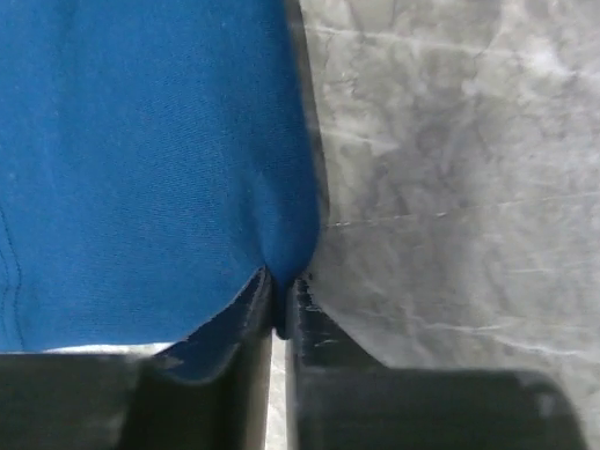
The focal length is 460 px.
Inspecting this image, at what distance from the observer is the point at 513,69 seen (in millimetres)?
114

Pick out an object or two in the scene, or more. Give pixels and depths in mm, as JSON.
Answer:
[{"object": "blue cloth", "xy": [118, 144], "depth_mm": 166}]

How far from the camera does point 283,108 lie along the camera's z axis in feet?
0.463

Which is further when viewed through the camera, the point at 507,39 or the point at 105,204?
the point at 105,204

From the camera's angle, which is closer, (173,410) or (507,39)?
(173,410)

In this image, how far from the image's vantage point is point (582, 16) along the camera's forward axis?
0.106 meters

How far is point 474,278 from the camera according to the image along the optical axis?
12.8 cm

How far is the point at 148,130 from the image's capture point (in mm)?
160

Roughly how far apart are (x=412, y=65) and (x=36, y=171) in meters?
0.151

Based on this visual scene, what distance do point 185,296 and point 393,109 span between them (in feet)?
0.323

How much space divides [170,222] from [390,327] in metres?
0.085

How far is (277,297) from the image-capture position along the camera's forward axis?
11.7 centimetres

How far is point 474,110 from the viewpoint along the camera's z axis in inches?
4.74

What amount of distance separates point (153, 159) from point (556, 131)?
0.415 feet

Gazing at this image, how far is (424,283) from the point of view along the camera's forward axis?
0.135m

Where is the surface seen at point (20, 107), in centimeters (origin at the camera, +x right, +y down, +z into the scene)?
(-11.1, -4.7, 17.9)

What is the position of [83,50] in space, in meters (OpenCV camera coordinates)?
(-0.078, -0.063, 0.162)

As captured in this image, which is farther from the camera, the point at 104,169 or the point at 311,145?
the point at 104,169
